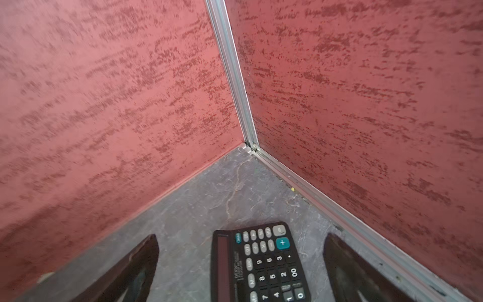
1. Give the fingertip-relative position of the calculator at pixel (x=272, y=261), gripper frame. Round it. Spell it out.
Right by five centimetres; down by nineteen centimetres; forward by eleven centimetres
